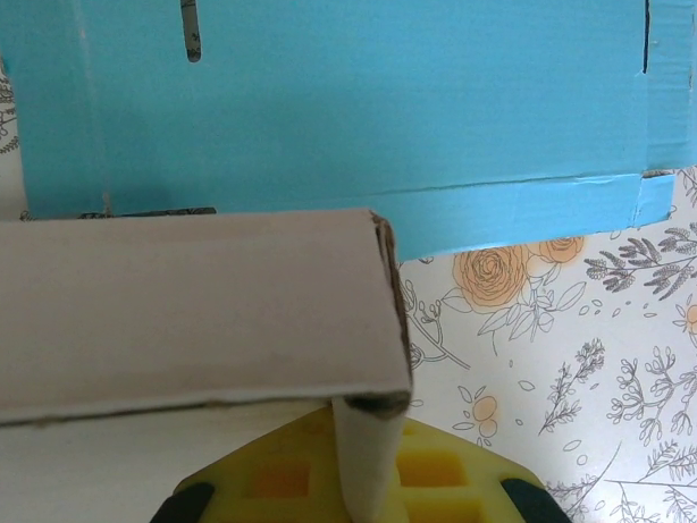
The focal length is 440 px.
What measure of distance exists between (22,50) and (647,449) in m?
0.324

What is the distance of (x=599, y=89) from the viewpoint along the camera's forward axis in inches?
7.38

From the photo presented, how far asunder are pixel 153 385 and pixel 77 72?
0.390 feet

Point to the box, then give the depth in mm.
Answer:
(179,310), 49 mm

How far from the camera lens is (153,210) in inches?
5.25

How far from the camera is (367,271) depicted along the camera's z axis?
0.173ft

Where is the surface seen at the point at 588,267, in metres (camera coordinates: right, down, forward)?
(0.117, 0.003, 0.214)

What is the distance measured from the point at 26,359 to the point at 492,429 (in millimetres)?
198

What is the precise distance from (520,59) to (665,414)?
206 mm

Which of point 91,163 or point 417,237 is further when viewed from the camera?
point 417,237

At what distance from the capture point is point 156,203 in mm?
133

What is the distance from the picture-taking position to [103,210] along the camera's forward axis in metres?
0.130

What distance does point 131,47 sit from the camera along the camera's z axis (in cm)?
12.7

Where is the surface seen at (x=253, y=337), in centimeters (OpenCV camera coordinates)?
(-1.0, 0.8, 4.8)

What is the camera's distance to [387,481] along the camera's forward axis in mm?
62

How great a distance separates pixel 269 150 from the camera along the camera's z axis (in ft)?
0.468

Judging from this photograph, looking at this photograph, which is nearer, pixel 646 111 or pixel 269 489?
pixel 269 489

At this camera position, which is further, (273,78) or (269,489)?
(273,78)
